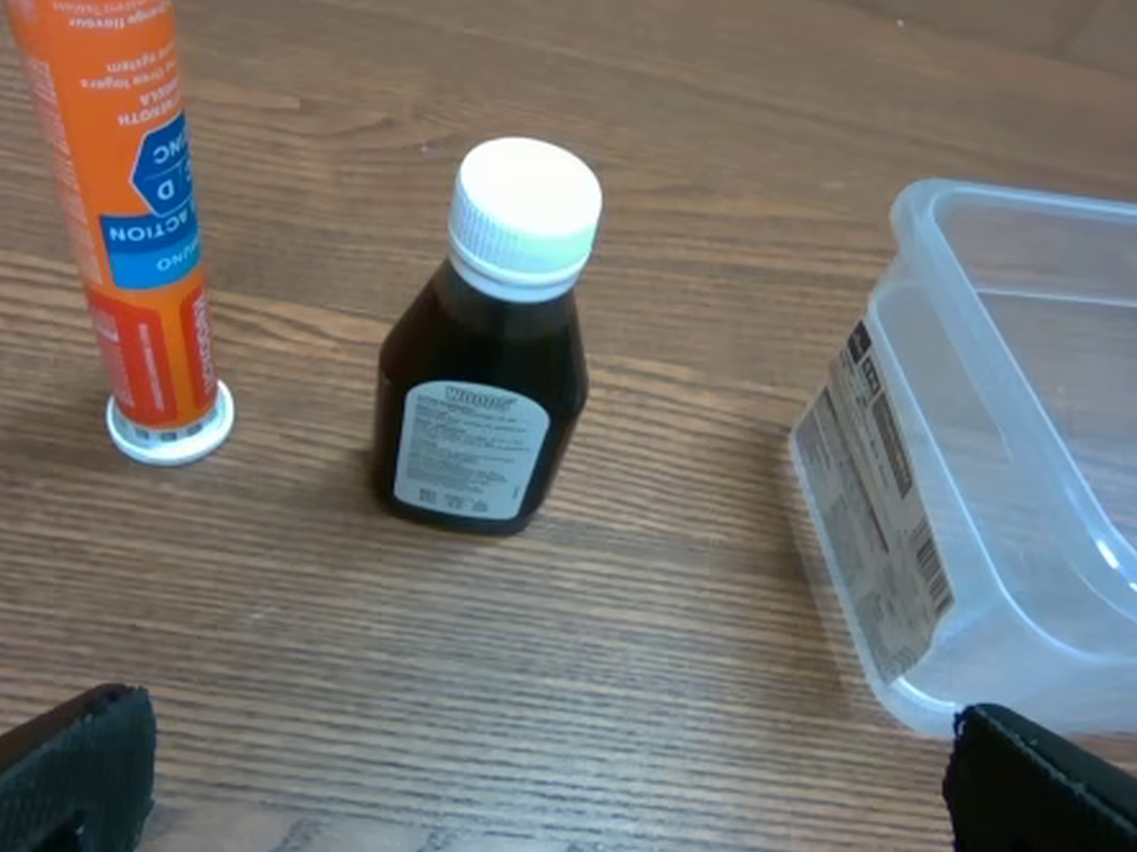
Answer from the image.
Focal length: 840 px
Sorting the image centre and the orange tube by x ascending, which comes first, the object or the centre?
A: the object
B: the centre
A: the object
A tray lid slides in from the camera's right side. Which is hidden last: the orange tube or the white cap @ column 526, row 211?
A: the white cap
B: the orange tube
B: the orange tube
